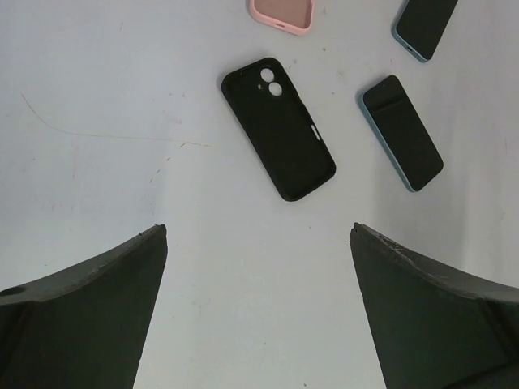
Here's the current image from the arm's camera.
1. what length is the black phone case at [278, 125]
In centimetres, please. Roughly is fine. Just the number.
15
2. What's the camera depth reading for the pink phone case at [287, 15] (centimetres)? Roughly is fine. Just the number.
36
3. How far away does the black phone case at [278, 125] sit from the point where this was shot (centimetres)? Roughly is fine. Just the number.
35
